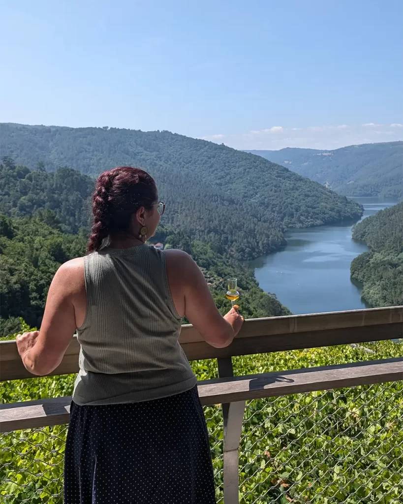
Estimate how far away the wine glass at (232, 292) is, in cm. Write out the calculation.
Edge pixels: (232, 278), (232, 306)
True span ≈ 8.5 cm
Span in pixels = 306 - 278 = 28 px
Focal length ≈ 490 px
Depth = focal length · true span / span in pixels = 490 · 8.5 / 28 = 148.8 cm
